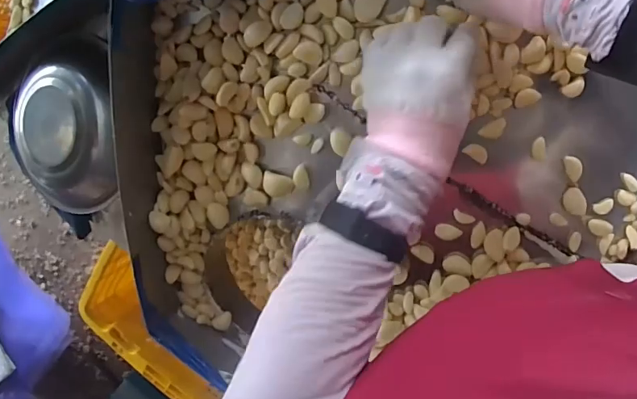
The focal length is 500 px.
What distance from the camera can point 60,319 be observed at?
4.412 ft

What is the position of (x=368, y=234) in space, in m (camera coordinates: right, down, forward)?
(0.035, 0.025, 0.348)

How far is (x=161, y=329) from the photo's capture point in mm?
504

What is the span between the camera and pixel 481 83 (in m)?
0.417

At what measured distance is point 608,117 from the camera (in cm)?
51.8

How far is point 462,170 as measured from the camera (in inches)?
22.17

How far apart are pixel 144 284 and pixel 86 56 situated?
0.252m

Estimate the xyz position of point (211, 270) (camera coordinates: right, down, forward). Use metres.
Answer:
(-0.131, 0.086, 0.580)

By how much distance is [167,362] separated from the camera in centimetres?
78.2

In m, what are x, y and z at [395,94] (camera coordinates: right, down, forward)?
(0.056, -0.078, 0.357)

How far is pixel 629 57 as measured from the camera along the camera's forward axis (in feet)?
0.917

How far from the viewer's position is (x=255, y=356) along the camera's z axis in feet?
1.064

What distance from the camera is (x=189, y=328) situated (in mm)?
531
